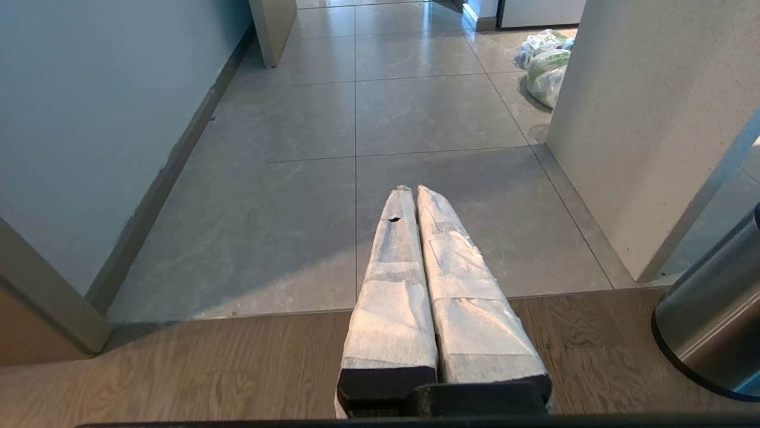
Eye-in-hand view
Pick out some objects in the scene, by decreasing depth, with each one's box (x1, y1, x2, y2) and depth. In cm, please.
green white plastic bag: [515, 29, 572, 70]; 176.4 cm
green white plastic bag: [527, 49, 571, 108]; 152.3 cm
stainless steel trash can: [651, 204, 760, 401]; 68.3 cm

